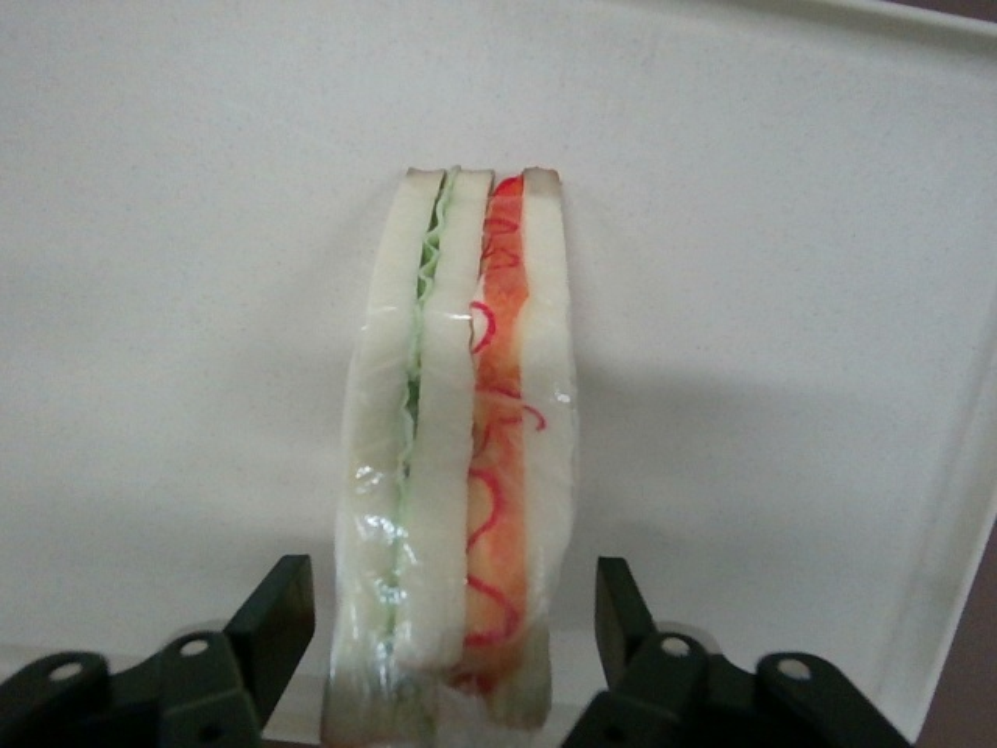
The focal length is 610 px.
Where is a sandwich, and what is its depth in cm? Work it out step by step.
Pixel: (460, 452)
Opposite edges: (342, 451), (577, 467)
Apparent size = sqrt((577 - 342)^2 + (467 - 451)^2) = 236 px
Real size: about 4.9 cm
Distance = focal length * real size / apparent size = 610 * 4.9 / 236 = 12.7 cm
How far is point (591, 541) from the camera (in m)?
0.212
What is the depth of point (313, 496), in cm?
20.5
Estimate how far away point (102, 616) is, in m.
0.211
